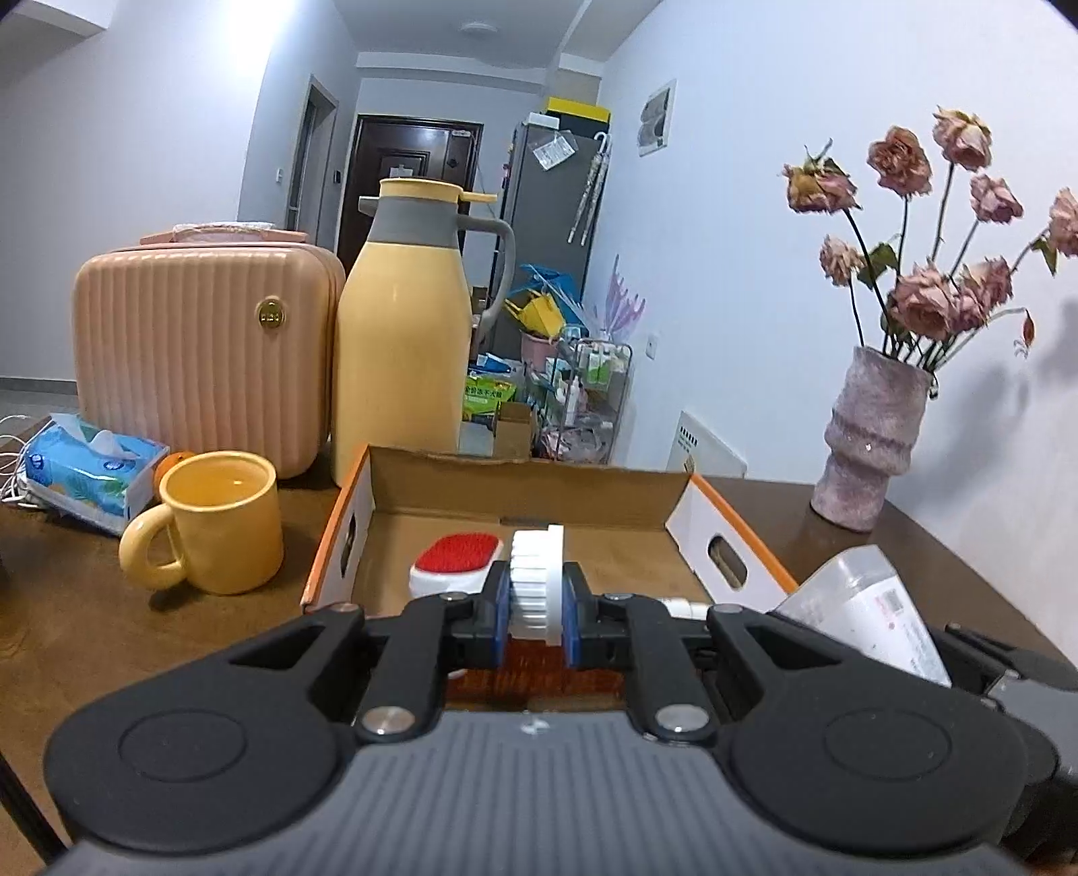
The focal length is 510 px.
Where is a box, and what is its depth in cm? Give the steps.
Position in the image: (514, 430)
Opposite edges: (494, 429), (536, 432)
Size in pixels = √((536 − 494)² + (432 − 429)²) = 42 px
Physical size ≈ 18.4 cm
Depth = focal length × physical size ÷ size in pixels = 510 × 18.4 ÷ 42 = 223.4 cm
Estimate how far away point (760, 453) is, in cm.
119.9
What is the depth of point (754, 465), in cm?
121.6
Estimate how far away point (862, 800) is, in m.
0.038
